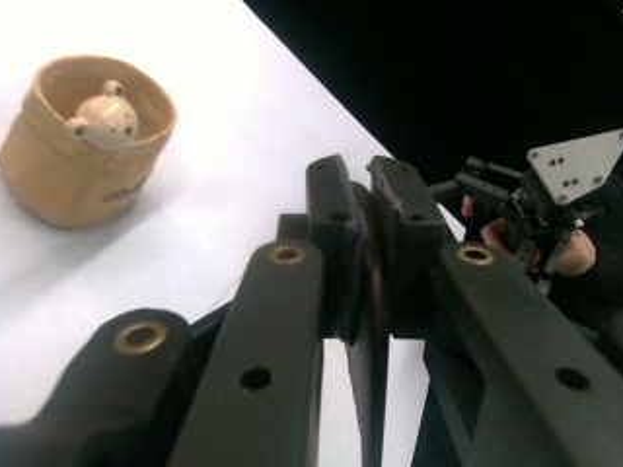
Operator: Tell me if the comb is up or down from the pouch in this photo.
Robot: Down
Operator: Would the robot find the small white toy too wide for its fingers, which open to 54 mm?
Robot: No
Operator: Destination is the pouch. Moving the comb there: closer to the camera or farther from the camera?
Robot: Farther
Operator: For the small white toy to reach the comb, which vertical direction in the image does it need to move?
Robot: Down
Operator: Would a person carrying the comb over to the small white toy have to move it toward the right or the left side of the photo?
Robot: Left
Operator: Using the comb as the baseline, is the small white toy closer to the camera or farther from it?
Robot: Farther
